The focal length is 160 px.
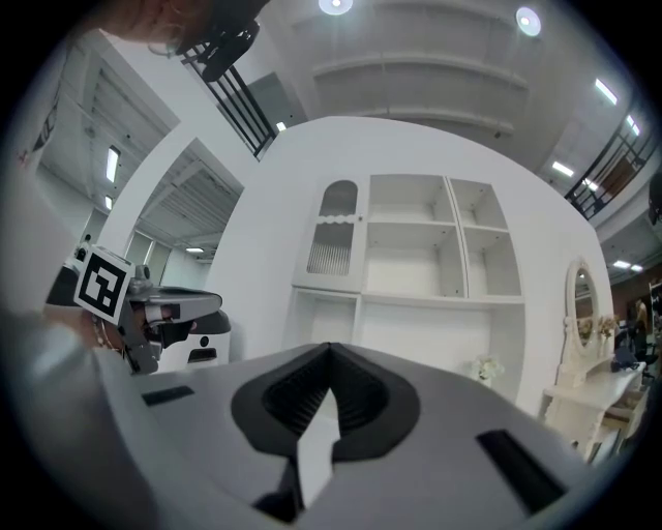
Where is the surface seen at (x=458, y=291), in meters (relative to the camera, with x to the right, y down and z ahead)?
(0.485, 0.098, 0.506)

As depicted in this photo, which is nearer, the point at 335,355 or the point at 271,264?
the point at 335,355

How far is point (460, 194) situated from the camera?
67.8cm

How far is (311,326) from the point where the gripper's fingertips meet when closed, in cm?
75.1

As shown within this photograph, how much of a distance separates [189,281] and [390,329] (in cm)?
632.8

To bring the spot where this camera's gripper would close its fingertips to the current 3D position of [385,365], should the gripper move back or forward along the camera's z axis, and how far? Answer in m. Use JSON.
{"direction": "back", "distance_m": 0.032}

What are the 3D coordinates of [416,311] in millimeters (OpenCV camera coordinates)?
(410, 223, 706)

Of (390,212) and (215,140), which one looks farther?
(215,140)

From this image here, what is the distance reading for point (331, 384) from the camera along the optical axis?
99 millimetres

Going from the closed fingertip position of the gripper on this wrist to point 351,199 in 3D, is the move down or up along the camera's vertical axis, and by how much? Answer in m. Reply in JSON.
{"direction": "up", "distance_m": 0.375}

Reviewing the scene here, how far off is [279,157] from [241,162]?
17.48 inches

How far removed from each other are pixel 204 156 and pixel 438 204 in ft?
6.74

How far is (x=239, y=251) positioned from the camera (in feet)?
3.80

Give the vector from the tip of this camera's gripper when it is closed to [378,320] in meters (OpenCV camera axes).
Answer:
(0.229, 0.218, 0.634)

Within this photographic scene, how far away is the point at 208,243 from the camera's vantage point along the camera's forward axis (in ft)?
11.76

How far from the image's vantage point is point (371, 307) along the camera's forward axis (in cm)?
76.9

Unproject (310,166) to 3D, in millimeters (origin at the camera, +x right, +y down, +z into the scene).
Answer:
(-210, -913, 1267)

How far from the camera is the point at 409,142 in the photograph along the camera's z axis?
3.597 ft

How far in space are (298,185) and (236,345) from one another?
1.30 meters

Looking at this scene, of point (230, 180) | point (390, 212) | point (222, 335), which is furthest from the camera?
point (230, 180)

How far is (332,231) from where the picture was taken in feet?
2.21

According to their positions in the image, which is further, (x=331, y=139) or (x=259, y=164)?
(x=259, y=164)

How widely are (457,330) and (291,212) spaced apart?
1278 mm

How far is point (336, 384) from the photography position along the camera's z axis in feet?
0.31

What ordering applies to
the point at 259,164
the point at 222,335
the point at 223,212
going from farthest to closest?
the point at 223,212 → the point at 259,164 → the point at 222,335

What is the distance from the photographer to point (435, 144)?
1.03m

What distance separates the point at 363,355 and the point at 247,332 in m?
1.06
